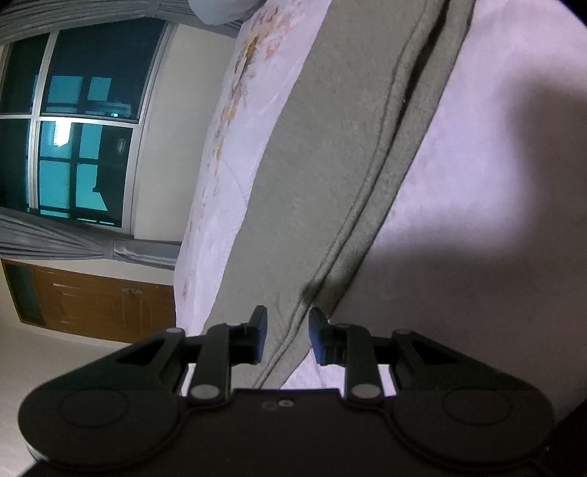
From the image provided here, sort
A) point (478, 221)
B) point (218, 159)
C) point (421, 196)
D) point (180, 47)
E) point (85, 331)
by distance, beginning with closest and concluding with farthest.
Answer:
point (478, 221)
point (421, 196)
point (218, 159)
point (180, 47)
point (85, 331)

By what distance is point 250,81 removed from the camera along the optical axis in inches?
19.38

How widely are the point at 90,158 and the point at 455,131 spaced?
220.5cm

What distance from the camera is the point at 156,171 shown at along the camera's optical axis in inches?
66.70

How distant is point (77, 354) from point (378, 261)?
3091mm

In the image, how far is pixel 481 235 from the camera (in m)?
0.090

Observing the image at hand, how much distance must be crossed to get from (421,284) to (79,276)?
256.3 centimetres

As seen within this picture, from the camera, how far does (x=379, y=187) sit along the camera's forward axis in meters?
0.130

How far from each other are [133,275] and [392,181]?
7.611 ft

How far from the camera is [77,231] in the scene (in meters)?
1.616

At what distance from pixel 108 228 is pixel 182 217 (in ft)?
2.203

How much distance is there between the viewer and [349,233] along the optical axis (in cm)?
14.5

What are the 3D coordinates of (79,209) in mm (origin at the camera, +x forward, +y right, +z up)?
(1686, -1687, 353)

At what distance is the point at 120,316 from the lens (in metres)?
2.175

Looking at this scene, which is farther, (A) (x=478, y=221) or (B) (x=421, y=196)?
(B) (x=421, y=196)

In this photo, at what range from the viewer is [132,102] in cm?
142.4

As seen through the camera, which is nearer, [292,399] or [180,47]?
[292,399]

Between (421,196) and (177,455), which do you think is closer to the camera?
(177,455)

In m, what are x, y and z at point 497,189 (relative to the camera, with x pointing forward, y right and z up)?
(0.083, 0.080, 0.025)

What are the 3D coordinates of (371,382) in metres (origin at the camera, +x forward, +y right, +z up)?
(0.061, 0.020, -0.032)

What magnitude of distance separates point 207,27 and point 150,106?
2.127 ft

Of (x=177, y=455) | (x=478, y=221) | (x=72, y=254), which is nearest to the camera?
(x=177, y=455)

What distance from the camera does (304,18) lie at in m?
0.280
